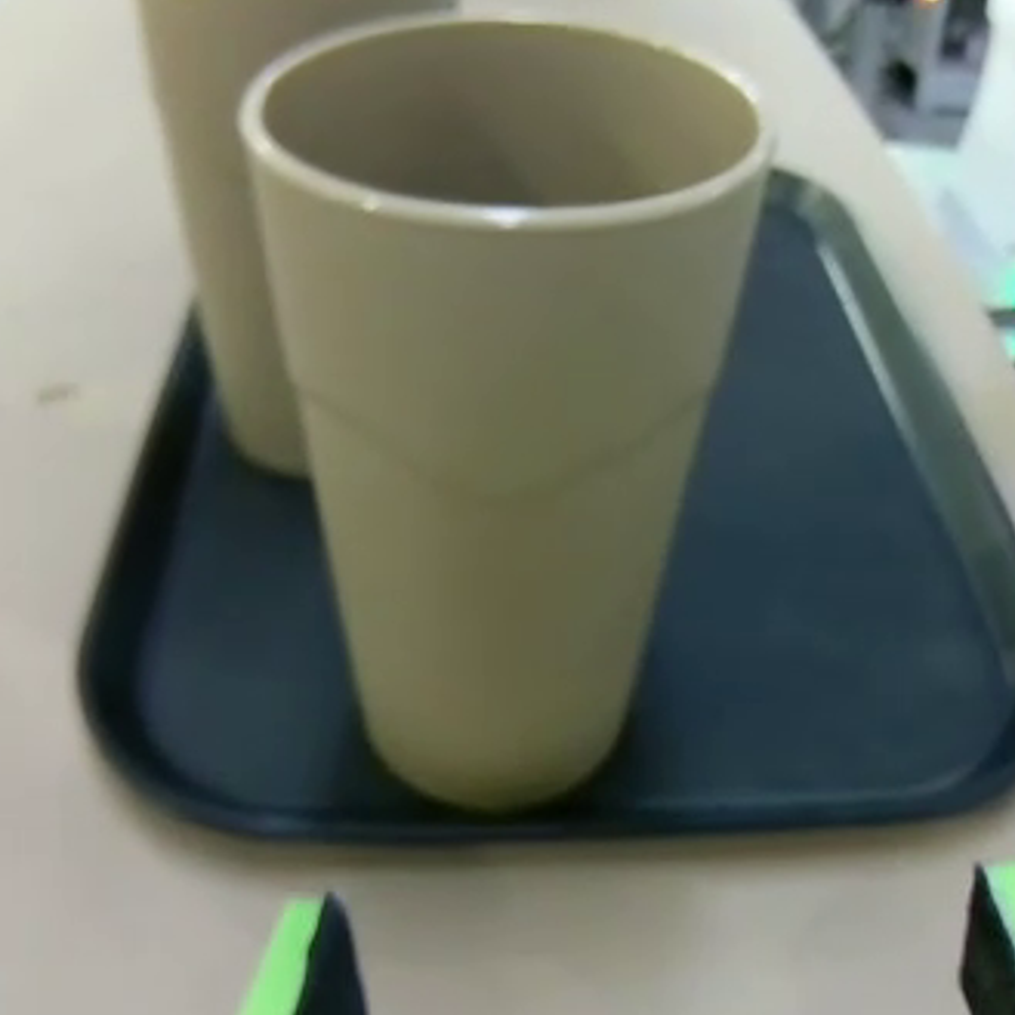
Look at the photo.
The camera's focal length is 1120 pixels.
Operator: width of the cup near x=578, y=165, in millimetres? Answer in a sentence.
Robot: From the image, the width of the cup near x=578, y=165 is estimated at 71 millimetres.
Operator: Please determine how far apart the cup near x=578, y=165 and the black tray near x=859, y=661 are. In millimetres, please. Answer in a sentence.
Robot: A string stretched from the cup near x=578, y=165 to the black tray near x=859, y=661 would measure 156 millimetres.
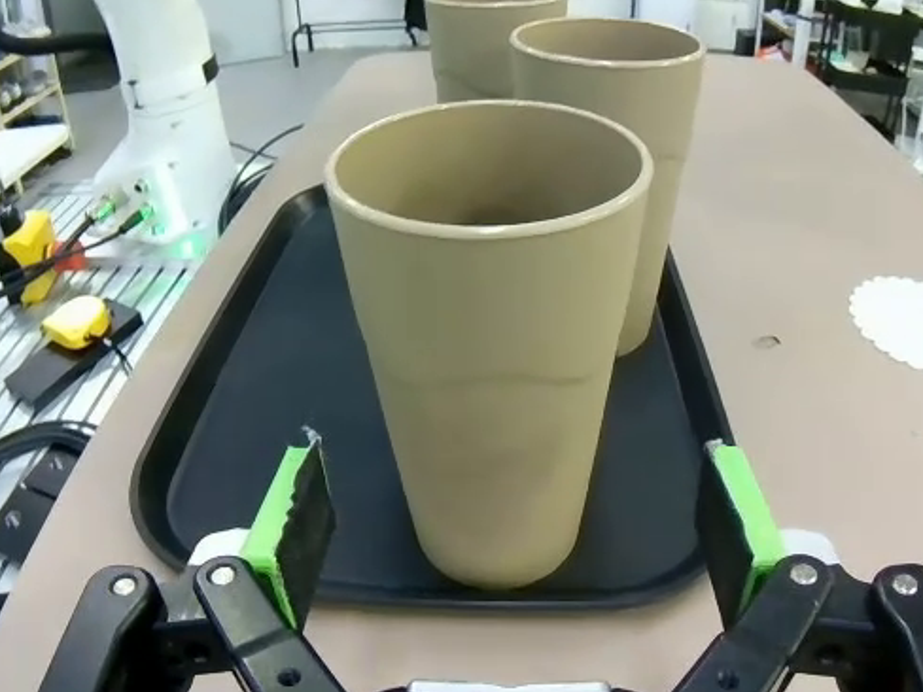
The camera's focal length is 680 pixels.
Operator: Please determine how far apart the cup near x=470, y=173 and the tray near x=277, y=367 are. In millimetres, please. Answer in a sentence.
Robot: A string stretched from the cup near x=470, y=173 to the tray near x=277, y=367 would measure 183 millimetres.
